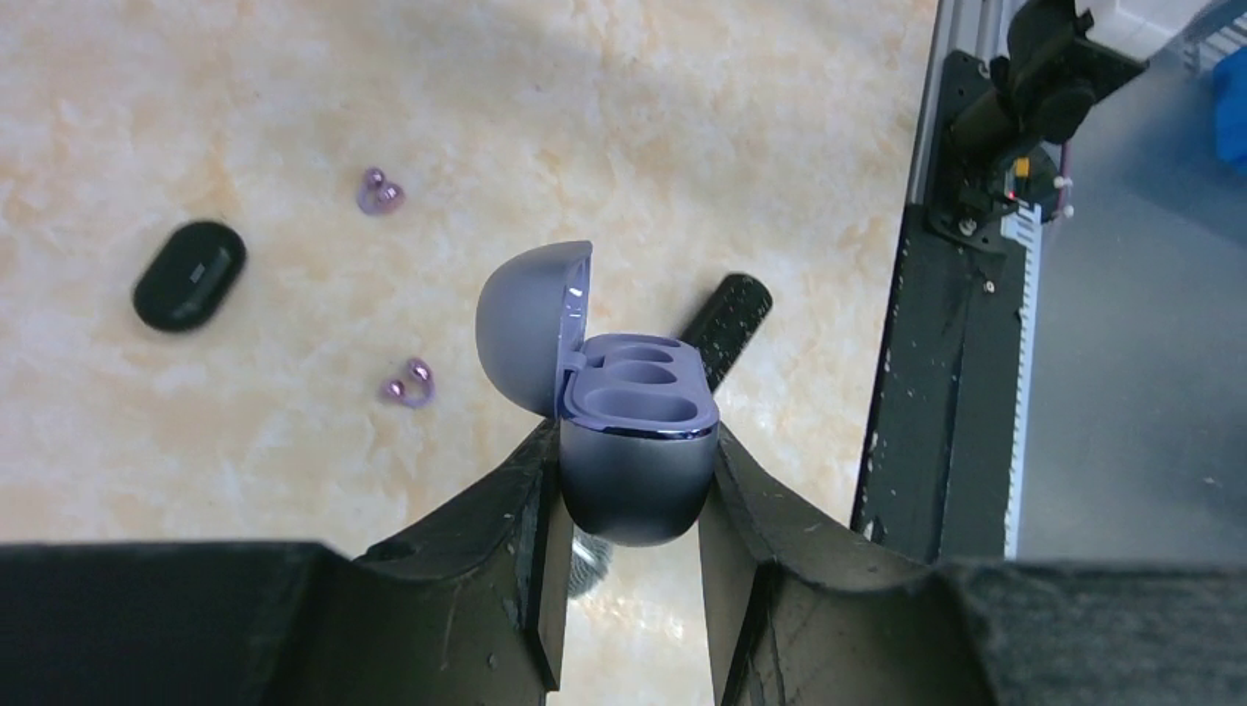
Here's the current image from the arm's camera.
Which side edge, left or right, could the black oval case seen at <184, 286> reach with the shorter sideways trip?
Options: right | left
Answer: left
Is a small rightward camera yaw a good way to centre the black oval case seen at <184, 286>?
Options: yes | no
Answer: no
